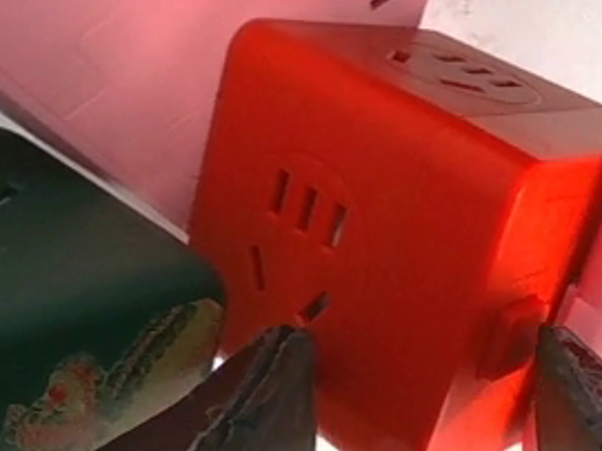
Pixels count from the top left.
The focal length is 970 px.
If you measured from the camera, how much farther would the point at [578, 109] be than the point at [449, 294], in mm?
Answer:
23
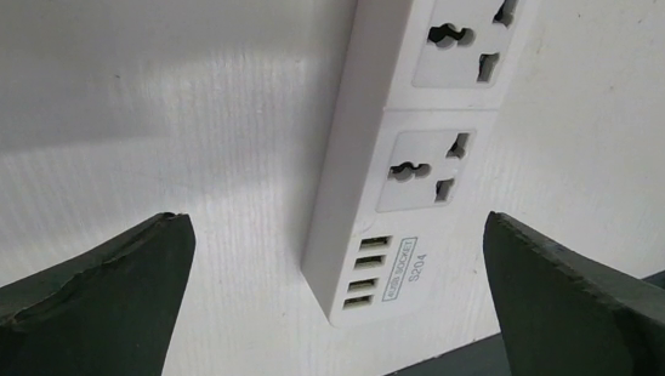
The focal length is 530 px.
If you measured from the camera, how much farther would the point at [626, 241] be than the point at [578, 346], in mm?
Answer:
255
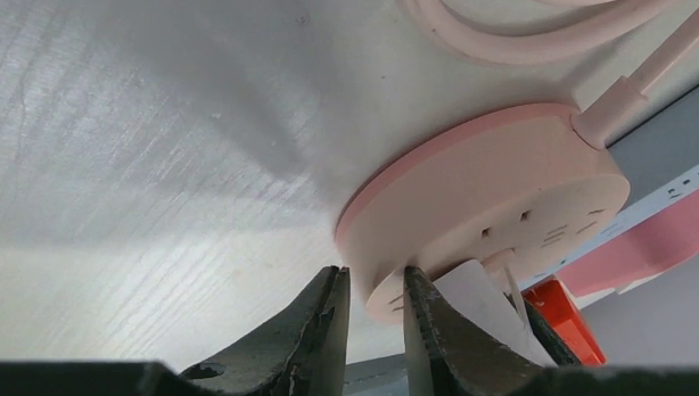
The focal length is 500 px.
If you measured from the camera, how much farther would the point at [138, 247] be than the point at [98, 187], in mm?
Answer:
27
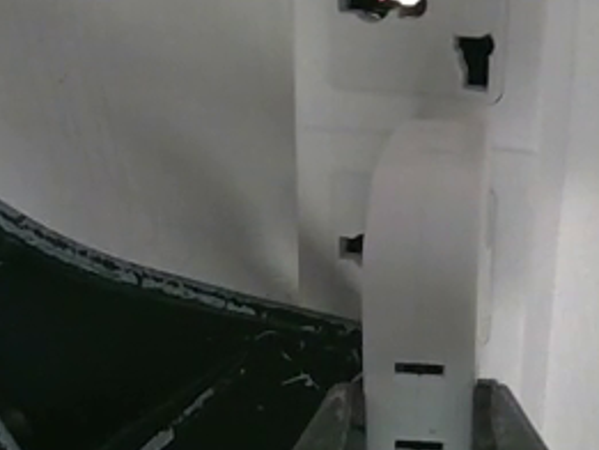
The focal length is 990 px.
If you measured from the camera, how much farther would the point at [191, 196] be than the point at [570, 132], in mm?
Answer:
42
